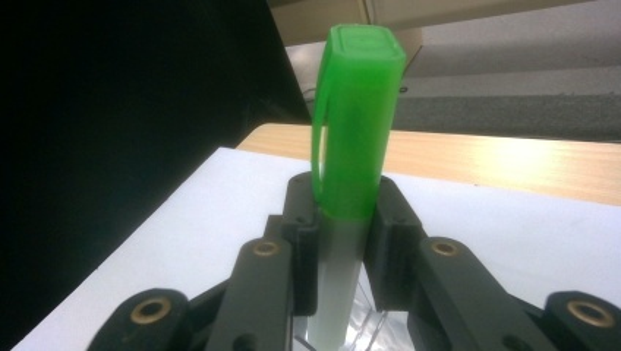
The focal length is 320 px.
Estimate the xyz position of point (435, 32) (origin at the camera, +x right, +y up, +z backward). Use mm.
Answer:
(860, 977, -2166)

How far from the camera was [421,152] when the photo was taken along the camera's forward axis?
15.38 inches

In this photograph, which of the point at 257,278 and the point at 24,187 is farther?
the point at 24,187

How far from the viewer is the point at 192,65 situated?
3.724ft

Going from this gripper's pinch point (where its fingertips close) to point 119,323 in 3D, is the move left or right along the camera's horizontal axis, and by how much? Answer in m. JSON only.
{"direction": "left", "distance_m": 0.041}

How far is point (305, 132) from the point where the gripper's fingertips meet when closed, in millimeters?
412

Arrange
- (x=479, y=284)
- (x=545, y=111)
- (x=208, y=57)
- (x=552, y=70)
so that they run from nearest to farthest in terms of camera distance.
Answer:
(x=479, y=284), (x=208, y=57), (x=545, y=111), (x=552, y=70)

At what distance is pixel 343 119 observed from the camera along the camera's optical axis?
0.229 feet

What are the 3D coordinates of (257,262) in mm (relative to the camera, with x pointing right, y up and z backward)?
(-11, -18, -66)

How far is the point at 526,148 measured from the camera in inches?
13.30

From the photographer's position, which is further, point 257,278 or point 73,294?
point 73,294

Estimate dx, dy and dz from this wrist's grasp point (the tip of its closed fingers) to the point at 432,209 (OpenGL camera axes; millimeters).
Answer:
(106, -26, -185)

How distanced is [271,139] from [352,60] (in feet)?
1.580

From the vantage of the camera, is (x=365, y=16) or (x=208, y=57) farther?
(x=365, y=16)

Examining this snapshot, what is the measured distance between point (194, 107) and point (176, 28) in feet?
0.886

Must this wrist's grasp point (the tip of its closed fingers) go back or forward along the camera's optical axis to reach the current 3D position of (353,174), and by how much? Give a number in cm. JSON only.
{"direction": "back", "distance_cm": 3.5}

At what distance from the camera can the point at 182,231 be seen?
40.6cm

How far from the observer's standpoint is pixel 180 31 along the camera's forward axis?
3.604 feet

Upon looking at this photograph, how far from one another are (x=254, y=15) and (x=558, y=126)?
1.234 m

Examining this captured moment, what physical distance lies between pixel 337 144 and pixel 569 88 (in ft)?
5.608

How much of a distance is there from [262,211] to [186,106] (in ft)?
2.833

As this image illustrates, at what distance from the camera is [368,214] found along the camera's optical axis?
0.084 m

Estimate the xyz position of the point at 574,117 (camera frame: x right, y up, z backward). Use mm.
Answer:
(1019, 222, -1215)

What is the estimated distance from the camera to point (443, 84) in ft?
5.557

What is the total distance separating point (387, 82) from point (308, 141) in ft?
1.409

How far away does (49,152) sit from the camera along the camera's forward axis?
0.767m

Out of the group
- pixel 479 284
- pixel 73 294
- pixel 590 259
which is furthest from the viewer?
pixel 73 294
